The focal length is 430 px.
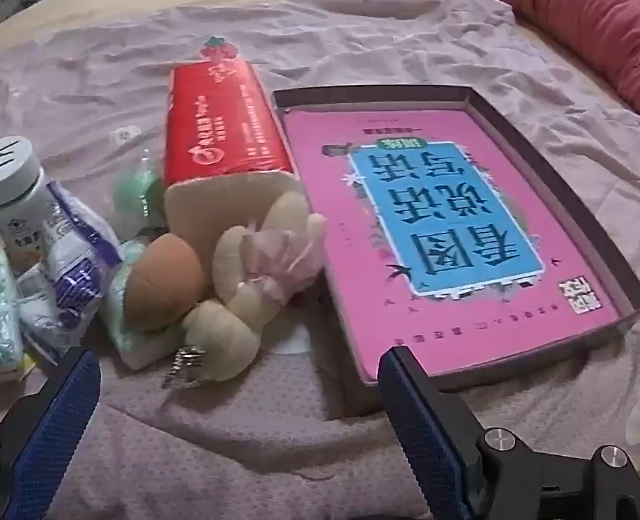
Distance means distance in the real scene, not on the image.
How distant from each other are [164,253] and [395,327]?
139 mm

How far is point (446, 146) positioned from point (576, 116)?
209 mm

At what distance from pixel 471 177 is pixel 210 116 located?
0.231 meters

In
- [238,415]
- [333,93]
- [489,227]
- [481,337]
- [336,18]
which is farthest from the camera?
[336,18]

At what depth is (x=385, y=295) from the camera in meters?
0.269

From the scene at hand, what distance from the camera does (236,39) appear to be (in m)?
0.566

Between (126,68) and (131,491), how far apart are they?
52.6 cm

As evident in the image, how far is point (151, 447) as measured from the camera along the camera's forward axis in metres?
0.199

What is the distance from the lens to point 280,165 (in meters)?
0.224

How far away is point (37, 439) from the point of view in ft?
0.225

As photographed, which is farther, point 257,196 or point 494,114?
point 494,114

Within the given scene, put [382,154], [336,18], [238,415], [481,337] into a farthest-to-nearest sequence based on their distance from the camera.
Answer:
[336,18] → [382,154] → [481,337] → [238,415]

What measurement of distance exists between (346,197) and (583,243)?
0.667ft

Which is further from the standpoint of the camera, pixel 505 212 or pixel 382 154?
pixel 382 154

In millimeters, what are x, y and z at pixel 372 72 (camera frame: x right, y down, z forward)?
(73, -233, 507)

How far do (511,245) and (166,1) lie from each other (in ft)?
2.793

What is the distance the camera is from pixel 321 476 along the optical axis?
20.7cm

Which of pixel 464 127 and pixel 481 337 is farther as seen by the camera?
pixel 464 127

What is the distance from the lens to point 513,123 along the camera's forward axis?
1.356 ft

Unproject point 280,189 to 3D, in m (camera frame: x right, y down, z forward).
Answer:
(-0.021, -0.037, 0.226)

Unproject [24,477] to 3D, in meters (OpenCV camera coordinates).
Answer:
(-0.054, 0.043, 0.060)

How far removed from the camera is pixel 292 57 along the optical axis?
0.523m

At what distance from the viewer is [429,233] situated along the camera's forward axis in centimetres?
31.1
